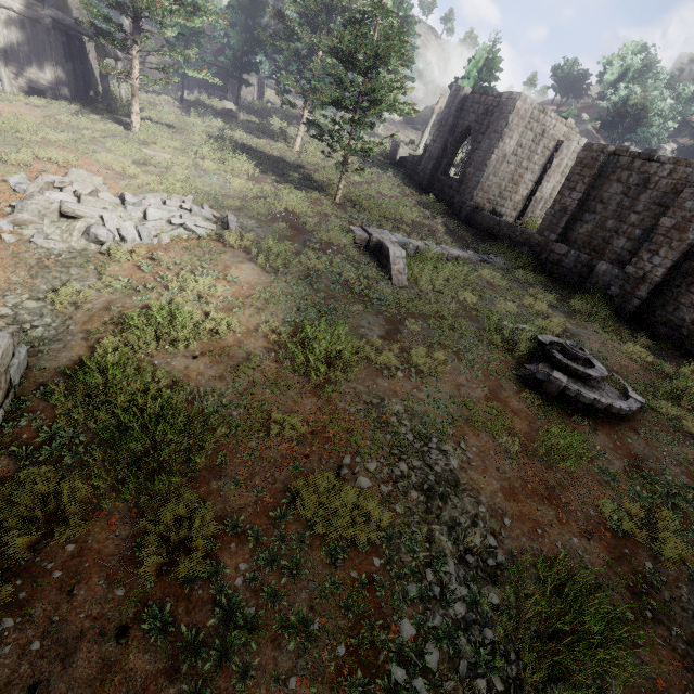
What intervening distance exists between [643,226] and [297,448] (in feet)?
54.7

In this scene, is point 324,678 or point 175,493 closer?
point 324,678

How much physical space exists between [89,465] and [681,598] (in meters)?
9.37

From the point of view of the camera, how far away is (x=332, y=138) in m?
16.1

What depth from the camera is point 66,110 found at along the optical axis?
17094 mm

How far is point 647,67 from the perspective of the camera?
2363 inches

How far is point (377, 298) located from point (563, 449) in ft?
22.2

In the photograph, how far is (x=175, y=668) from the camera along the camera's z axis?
12.7ft

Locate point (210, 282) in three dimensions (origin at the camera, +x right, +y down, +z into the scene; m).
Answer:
(-3.55, -1.68, 9.05)

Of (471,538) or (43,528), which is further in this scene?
(471,538)

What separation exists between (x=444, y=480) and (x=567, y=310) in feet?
36.6

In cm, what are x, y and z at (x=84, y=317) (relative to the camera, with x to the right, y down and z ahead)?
(-560, -64, 739)

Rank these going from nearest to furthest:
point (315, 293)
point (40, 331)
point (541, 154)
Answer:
point (40, 331), point (315, 293), point (541, 154)

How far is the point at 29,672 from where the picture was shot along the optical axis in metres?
3.60

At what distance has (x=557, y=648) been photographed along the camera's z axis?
4.64 metres

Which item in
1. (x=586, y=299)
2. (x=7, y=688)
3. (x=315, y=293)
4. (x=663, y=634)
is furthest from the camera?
(x=586, y=299)

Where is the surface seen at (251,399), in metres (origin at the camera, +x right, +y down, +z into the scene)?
(-1.95, 1.07, 7.07)

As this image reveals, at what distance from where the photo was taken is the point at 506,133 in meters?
19.5

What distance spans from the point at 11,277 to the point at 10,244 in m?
1.21

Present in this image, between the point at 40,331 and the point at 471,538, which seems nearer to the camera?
the point at 471,538

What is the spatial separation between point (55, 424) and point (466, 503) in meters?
6.94

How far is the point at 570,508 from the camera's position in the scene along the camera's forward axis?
6.55 meters

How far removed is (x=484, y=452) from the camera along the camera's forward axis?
287 inches
